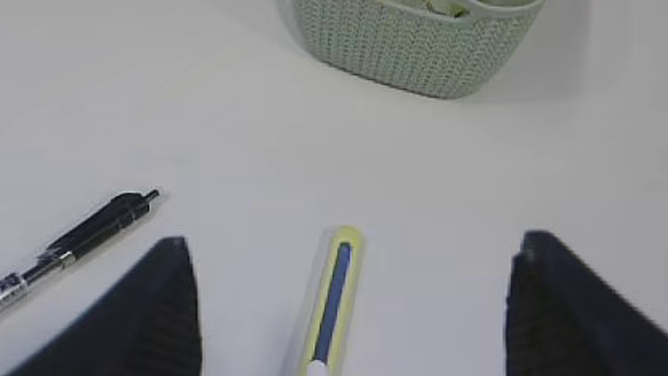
Operator: Does pointing the jaws straight at the yellow utility knife at 320,365 require an upward or a downward shift in the gripper camera image? Reply in plain English.
Robot: Shift down, then it points at the yellow utility knife at 320,365.
Operator: what's the side-to-side gap from the fingers to the yellow utility knife at 320,365
Reply in plain English.
Robot: I'd say 1.0 cm left.
Operator: lateral delta fingertips to the basket at 403,44
Reply in plain English.
Robot: From here, 3.6 cm right.
Operator: Along the gripper's forward direction, how far do the fingertips have left to the yellow utility knife at 320,365? Reply in plain English.
Robot: About 16.9 cm.
Operator: Question for the scene: gripper goes 10 cm ahead in its facing direction — is the basket at 403,44 still beyond it? Return a boolean.
Robot: True
